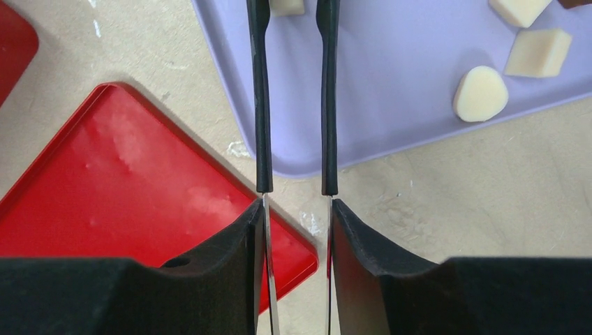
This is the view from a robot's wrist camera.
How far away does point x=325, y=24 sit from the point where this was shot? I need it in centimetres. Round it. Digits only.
13

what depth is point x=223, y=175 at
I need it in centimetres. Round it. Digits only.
21

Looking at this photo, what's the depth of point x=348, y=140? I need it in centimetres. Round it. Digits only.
21

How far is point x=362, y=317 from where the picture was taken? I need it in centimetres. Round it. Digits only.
7

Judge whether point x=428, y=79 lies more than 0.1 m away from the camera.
yes

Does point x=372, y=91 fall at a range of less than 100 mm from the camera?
no

